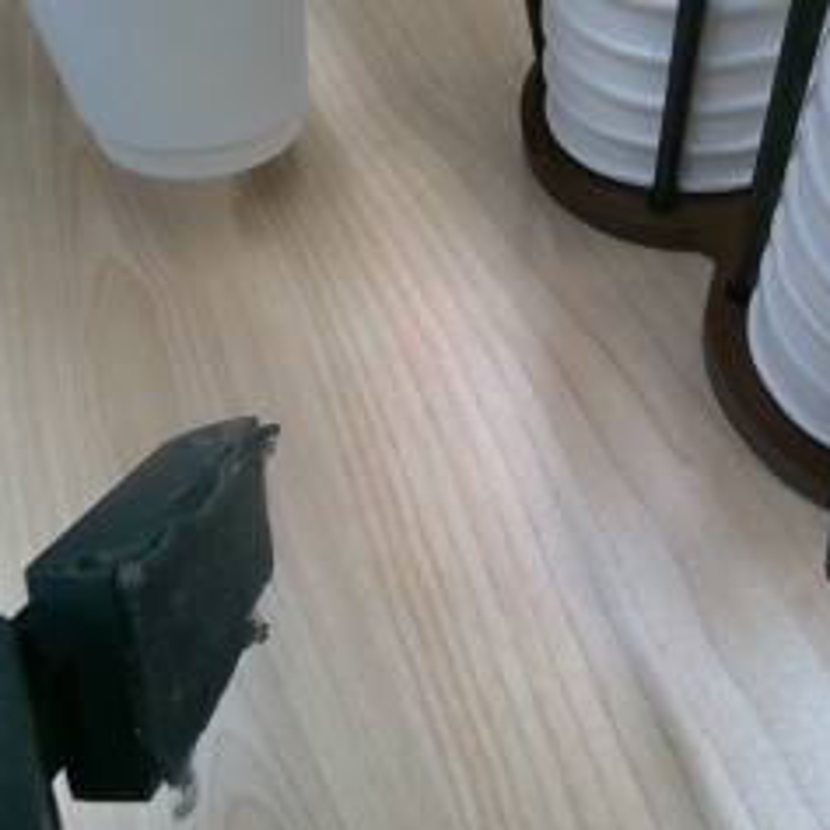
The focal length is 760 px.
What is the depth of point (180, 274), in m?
0.240
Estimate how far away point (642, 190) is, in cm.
22.1
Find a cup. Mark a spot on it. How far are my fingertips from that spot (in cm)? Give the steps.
Where the fingertips would meet: at (548, 464), depth ≈ 11.2 cm
Cup: at (183, 71), depth ≈ 19.0 cm
Ahead = object depth − fingertip depth = 19.0 − 11.2 = 7.8 cm
Right of the fingertips ≈ -8.5 cm
Down from the fingertips ≈ -9.4 cm
Distance = √(ahead² + right² + down²) = √(7.8² + (-8.5)² + (-9.4)²) = 14.9 cm
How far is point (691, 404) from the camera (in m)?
0.200
